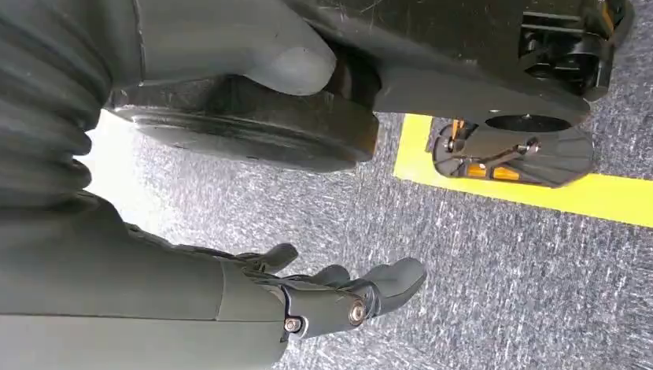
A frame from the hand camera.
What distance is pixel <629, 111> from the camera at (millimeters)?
roughly 495 mm
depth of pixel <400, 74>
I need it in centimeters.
roughly 18.1 cm
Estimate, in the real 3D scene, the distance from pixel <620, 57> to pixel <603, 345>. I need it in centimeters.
roughly 42.9 cm
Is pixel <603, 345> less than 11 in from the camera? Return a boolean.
false
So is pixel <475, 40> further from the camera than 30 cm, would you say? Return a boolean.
false
